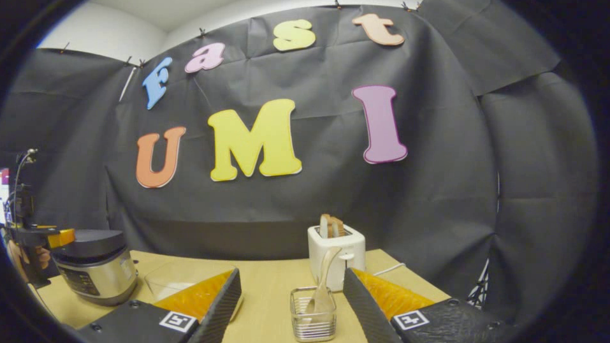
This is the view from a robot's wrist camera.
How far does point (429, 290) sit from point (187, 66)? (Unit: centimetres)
145.2cm
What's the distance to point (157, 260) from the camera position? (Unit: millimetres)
643mm
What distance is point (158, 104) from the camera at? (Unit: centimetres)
87.0cm
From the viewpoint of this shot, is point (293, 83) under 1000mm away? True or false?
True
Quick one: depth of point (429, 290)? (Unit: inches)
14.0in
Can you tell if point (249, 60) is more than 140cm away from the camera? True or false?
False
